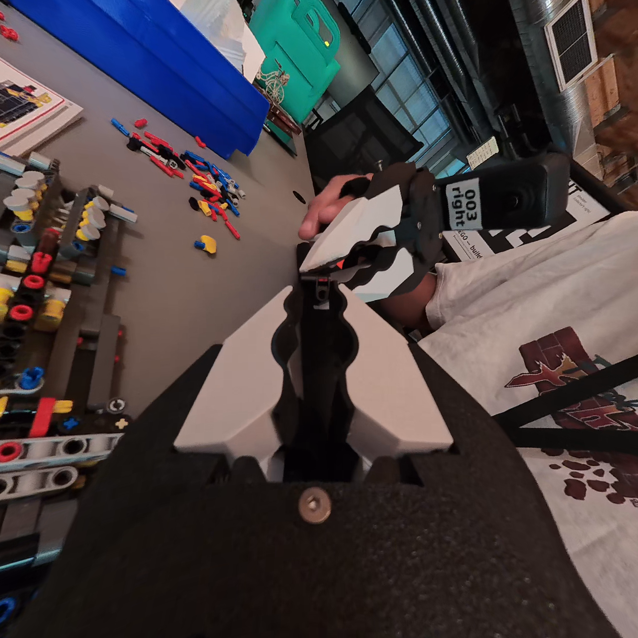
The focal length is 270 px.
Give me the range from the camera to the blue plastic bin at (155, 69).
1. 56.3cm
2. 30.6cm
2.
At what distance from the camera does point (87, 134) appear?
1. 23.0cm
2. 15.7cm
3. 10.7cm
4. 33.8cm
1.
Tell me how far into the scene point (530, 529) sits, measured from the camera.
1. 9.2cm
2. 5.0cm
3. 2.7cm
2.
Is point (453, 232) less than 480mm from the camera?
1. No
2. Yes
1.
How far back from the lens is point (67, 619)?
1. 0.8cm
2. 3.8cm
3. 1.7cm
2.
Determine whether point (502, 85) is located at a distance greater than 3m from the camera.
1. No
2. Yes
2.
